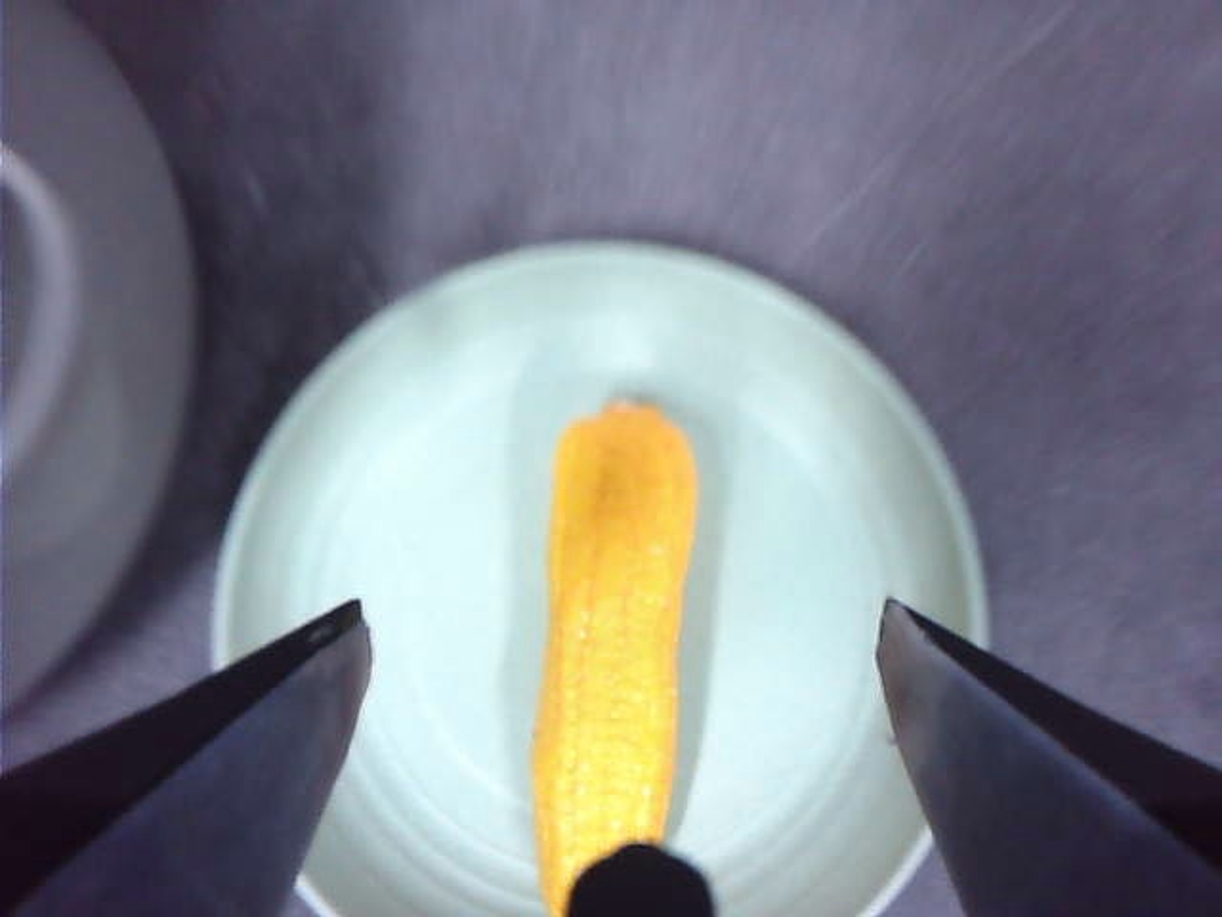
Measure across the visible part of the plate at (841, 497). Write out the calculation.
Real span ≈ 20.0 cm
Edges: (218, 579), (984, 579)
Apparent span = 984 - 218 = 766 px
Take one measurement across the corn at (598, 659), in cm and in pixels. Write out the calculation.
Real span ≈ 3.5 cm
Edges: (542, 655), (679, 666)
Apparent span = √((679 - 542)² + (666 - 655)²) = 137 px
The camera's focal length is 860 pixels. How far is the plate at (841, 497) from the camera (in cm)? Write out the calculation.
Depth = focal length · real span / apparent span = 860 · 20.0 / 766 = 22.5 cm
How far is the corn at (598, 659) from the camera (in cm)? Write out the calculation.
Depth = focal length · real span / apparent span = 860 · 3.5 / 137 = 22.0 cm
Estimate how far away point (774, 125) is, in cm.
26.8
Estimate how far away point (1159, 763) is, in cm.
7.6
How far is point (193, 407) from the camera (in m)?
0.26
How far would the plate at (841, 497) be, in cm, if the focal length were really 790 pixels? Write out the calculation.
Depth = focal length · real span / apparent span = 790 · 20.0 / 766 = 20.6 cm
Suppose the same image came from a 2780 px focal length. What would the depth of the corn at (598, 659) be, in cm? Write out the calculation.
Depth = focal length · real span / apparent span = 2780 · 3.5 / 137 = 71.0 cm
